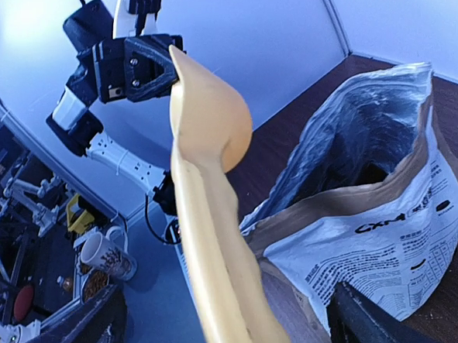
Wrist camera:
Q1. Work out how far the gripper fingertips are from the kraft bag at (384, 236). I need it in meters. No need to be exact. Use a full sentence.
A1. The kraft bag at (384, 236) lies roughly 0.16 m from the fingertips.

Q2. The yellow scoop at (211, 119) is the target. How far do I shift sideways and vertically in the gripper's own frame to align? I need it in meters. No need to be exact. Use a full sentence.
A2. Aligning the claw with the yellow scoop at (211, 119) in the tool frame takes 0.01 m to the left and 0.06 m up.

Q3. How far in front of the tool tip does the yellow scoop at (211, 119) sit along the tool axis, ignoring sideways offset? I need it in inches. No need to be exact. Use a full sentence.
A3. The along-axis distance from the fingertips to the yellow scoop at (211, 119) works out to 2 in.

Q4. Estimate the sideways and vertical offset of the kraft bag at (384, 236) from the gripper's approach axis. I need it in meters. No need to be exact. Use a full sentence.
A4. Aligning the claw with the kraft bag at (384, 236) in gripper coordinates takes 0.13 m to the right and 0.04 m down.

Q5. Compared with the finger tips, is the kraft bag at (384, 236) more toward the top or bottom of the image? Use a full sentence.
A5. The kraft bag at (384, 236) is closer to the top edge than the finger tips.

